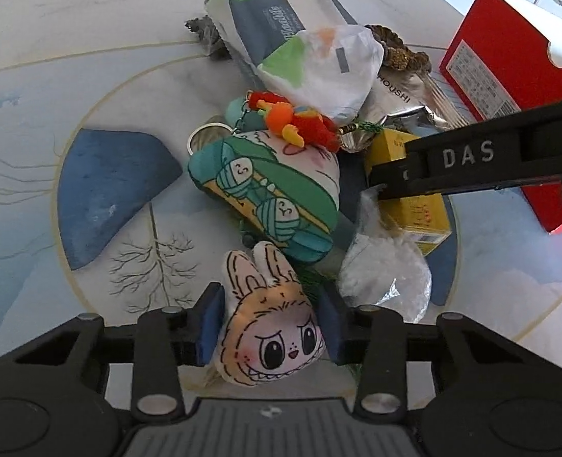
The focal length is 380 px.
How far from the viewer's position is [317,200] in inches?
6.48

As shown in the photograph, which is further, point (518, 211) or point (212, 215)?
point (518, 211)

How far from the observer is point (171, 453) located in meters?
0.050

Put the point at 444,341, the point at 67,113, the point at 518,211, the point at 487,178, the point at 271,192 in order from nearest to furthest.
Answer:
the point at 444,341
the point at 487,178
the point at 271,192
the point at 67,113
the point at 518,211

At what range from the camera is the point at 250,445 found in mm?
53

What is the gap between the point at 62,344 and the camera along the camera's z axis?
7.8 centimetres

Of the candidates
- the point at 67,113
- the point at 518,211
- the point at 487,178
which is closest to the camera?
the point at 487,178

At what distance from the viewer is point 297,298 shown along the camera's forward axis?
13.5 centimetres

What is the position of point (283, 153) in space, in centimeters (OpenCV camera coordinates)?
(0.1, -3.4, 17.2)

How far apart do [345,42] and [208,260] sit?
0.141 metres

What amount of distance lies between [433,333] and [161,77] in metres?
0.242

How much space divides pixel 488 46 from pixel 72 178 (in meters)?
0.361

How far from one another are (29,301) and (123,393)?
0.211ft

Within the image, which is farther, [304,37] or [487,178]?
[304,37]

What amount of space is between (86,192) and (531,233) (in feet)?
1.035

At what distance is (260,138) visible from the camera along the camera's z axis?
0.175m

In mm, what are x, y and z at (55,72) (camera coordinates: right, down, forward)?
(-167, -113, 230)

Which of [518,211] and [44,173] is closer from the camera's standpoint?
[44,173]

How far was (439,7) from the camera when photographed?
483 millimetres

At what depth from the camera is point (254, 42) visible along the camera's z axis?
0.212m

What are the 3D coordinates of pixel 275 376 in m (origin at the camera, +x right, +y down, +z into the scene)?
(-0.002, 0.053, 0.129)

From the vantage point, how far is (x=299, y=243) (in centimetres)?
16.0

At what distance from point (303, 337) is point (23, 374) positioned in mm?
93
